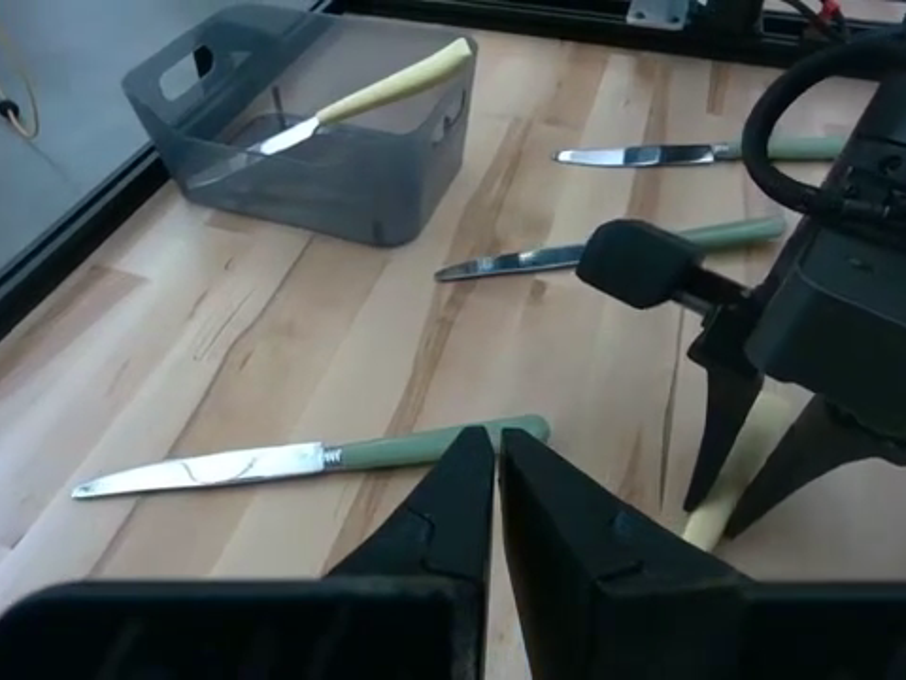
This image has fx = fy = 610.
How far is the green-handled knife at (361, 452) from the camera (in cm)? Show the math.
Physical size ~ 21.9 cm
Opposite edges: (77, 487), (547, 430)
Size in the image = sqrt((547 - 77)**2 + (487 - 430)**2) = 473 px
Depth = focal length * physical size / size in the image = 610 * 21.9 / 473 = 28.2 cm
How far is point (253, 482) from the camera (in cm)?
28.1
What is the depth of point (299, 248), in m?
0.385
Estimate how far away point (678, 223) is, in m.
0.394
